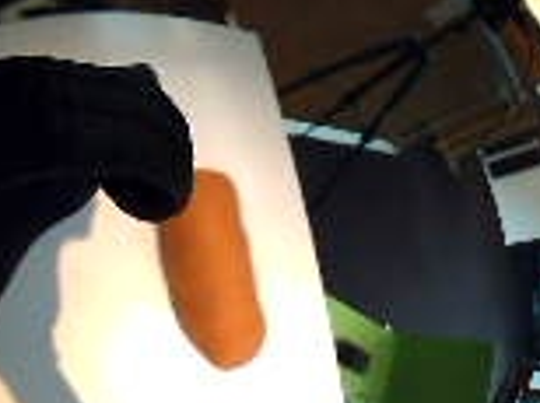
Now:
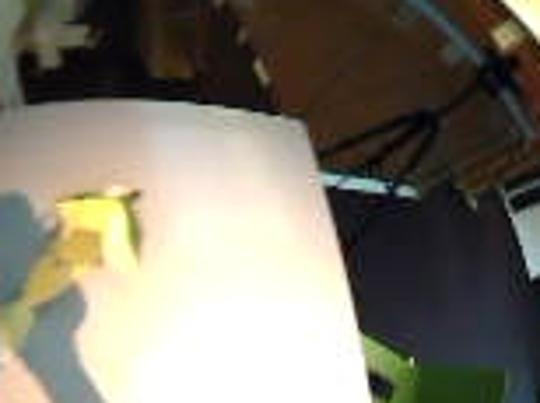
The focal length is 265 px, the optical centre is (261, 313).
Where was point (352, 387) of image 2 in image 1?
[316, 371]
